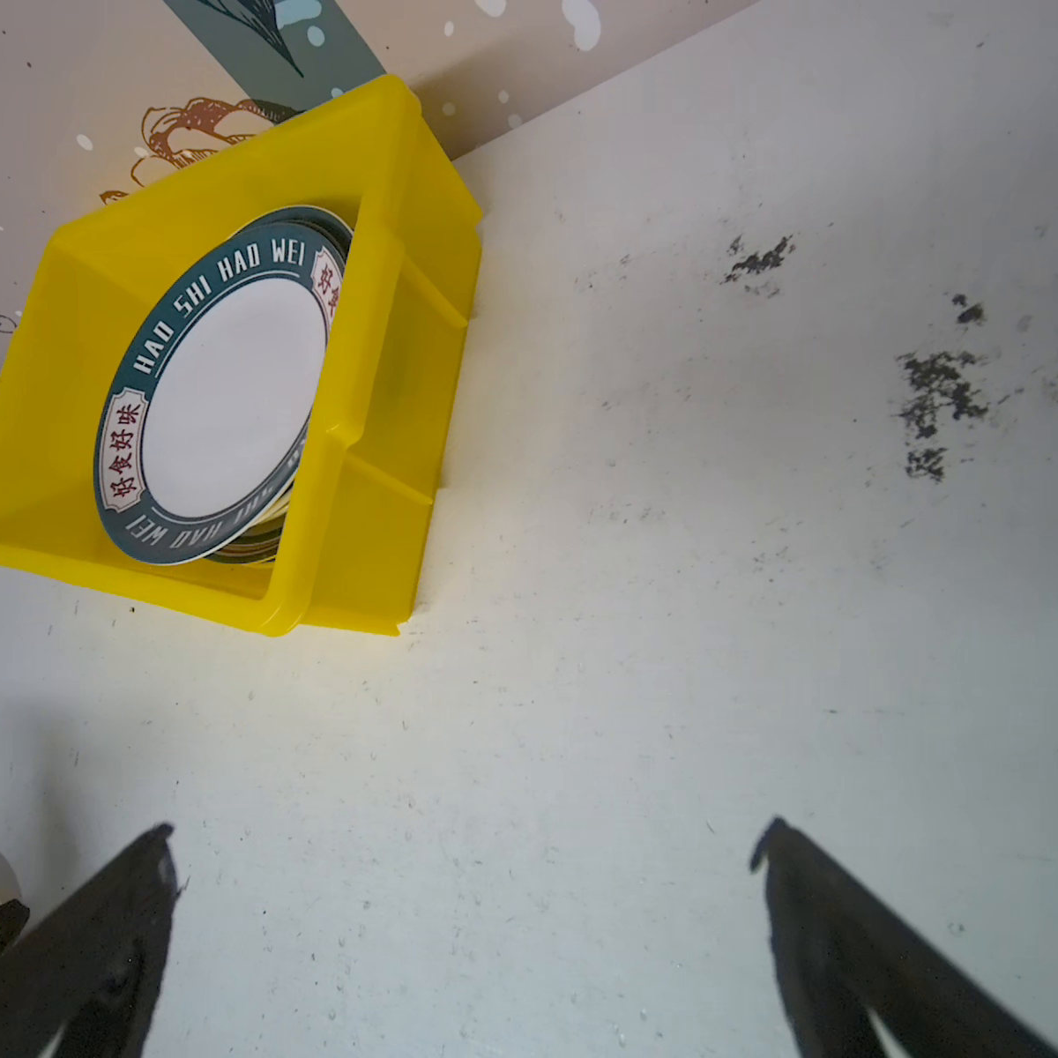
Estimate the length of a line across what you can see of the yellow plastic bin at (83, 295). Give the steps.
Physical size ≈ 24.0 cm
Edges: (171, 607), (295, 118)
Size in pixels = √((295 − 171)² + (607 − 118)²) = 504 px
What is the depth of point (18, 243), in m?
0.503
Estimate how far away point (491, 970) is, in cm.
24.8
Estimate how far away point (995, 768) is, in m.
0.184
